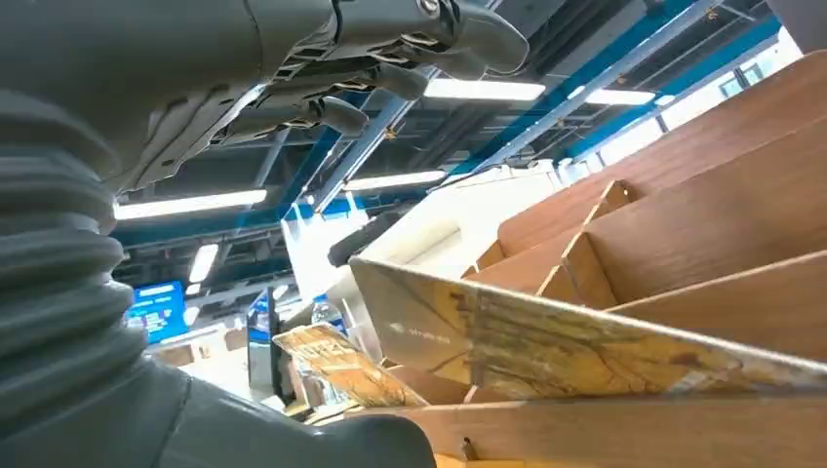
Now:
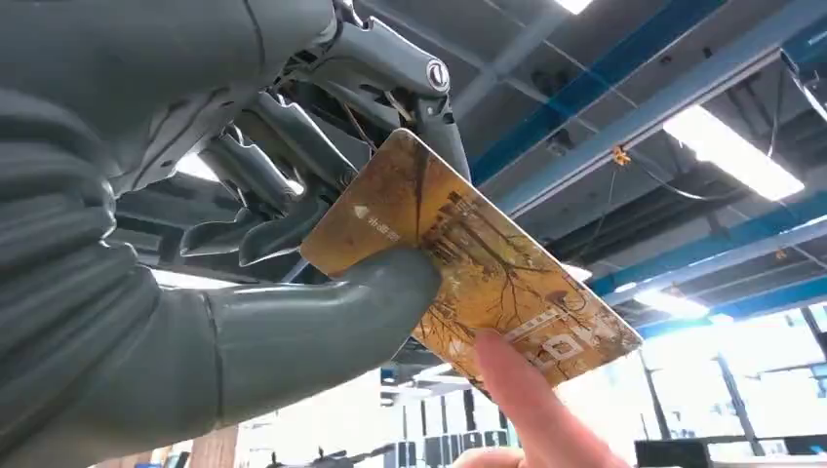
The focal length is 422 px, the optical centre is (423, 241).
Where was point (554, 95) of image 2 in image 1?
out of view
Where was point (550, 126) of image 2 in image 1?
out of view
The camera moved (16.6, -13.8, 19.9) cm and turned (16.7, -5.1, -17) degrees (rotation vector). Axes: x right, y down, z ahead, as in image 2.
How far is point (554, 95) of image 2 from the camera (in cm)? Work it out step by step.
Match in image 1: out of view, so can't triangulate
Depth by eye ≈ 229.0 cm
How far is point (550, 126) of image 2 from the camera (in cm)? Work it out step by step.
Match in image 1: out of view, so can't triangulate
Depth by eye ≈ 229.5 cm
